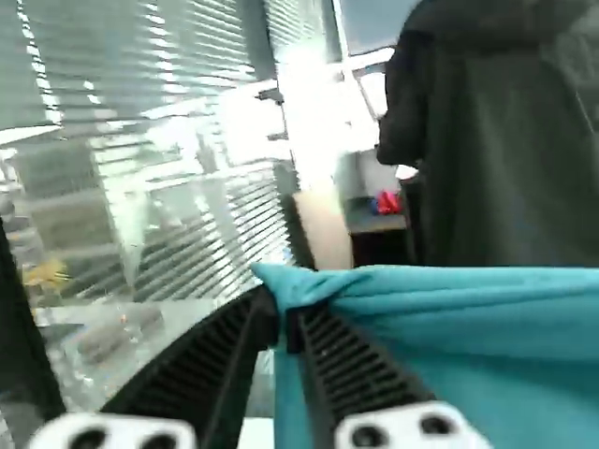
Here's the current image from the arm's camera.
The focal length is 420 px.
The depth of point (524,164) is 99 centimeters.
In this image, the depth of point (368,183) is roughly 331 centimeters.
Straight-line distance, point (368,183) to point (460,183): 226 centimeters.
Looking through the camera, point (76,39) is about 84 centimeters away.
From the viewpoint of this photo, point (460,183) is 106 centimeters away.
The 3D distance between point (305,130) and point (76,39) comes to 132 centimeters.
